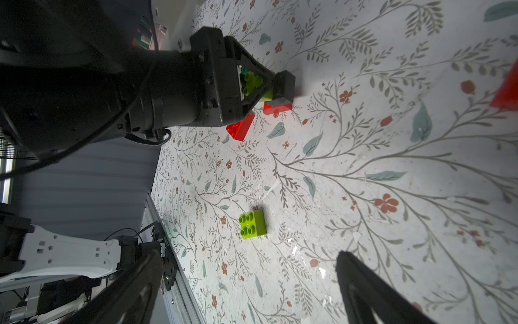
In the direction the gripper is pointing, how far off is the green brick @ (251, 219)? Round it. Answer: 5 inches more.
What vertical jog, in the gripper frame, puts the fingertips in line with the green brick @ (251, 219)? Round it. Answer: It's 4 inches down in the gripper's frame.
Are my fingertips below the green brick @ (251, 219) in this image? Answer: Yep.
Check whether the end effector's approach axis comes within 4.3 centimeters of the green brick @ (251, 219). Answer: nope
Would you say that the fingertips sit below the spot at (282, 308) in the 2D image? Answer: Nope.
